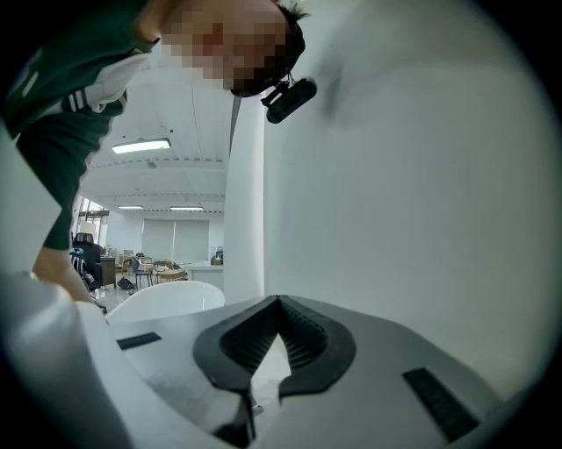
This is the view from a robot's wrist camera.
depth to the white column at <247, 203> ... 57 cm
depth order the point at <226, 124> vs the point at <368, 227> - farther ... the point at <226, 124>
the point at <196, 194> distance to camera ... 358 cm
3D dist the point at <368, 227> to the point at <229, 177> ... 59 cm
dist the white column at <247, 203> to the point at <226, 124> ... 166 cm
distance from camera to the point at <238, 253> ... 52 cm
